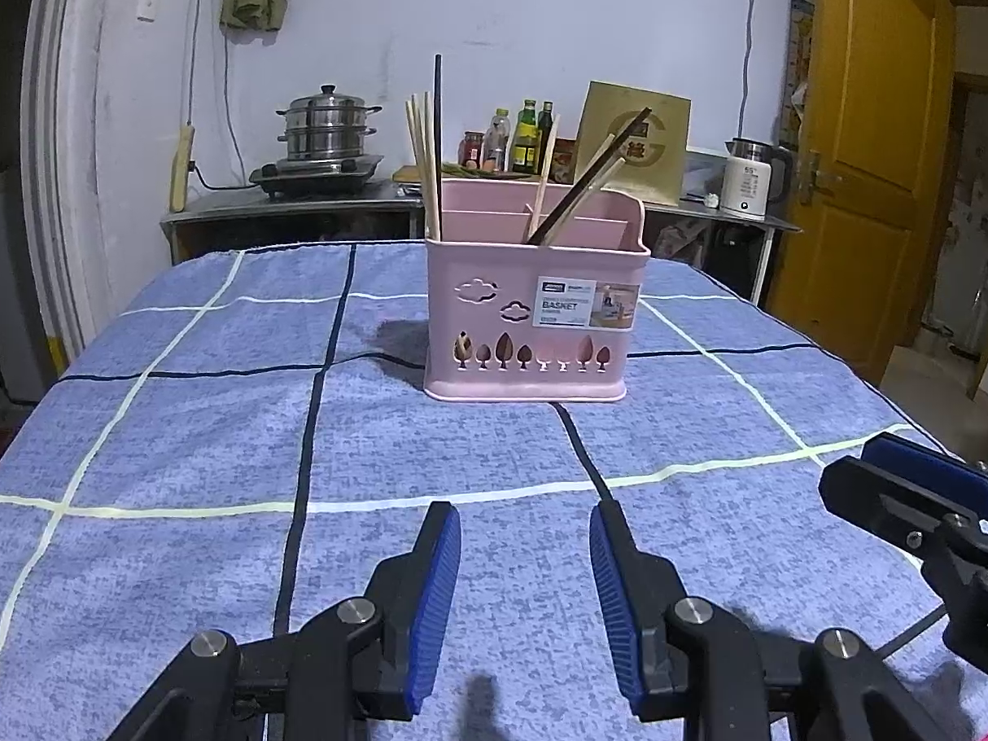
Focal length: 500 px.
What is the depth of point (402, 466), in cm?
27.6
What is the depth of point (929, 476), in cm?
12.9
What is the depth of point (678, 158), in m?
1.224
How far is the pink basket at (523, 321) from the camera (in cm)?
33.1
